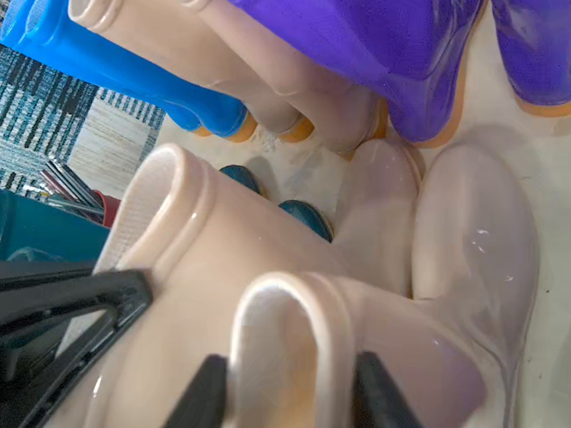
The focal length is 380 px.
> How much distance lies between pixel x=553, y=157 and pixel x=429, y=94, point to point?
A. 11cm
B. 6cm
A
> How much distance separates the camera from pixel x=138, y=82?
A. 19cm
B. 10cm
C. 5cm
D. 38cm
D
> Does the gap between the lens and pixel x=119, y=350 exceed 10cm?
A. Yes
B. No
A
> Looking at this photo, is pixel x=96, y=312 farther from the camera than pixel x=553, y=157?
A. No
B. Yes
A
